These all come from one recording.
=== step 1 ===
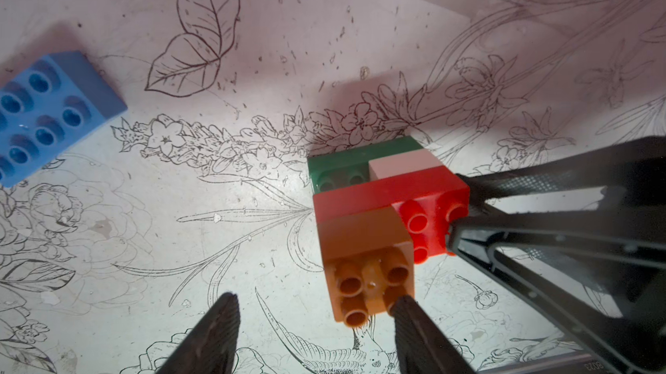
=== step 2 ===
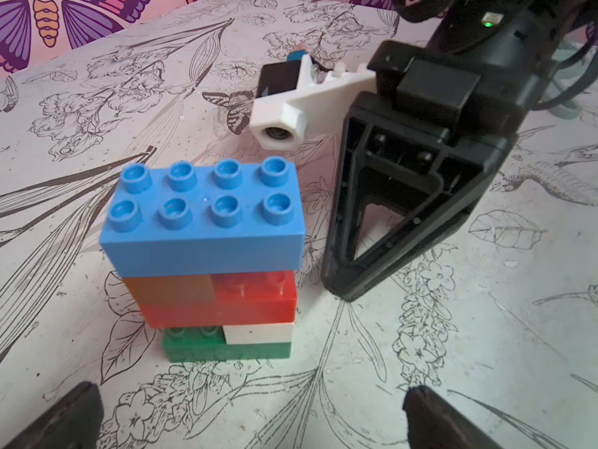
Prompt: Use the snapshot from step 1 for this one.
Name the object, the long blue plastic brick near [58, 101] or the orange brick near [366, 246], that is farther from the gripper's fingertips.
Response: long blue plastic brick

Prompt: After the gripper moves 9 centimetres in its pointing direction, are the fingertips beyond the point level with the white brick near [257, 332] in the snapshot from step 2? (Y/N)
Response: Y

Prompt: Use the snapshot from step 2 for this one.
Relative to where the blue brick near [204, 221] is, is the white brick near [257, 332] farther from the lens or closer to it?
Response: farther

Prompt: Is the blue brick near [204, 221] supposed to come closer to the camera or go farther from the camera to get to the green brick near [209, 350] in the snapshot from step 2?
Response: farther

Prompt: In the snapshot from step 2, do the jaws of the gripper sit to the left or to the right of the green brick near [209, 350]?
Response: right

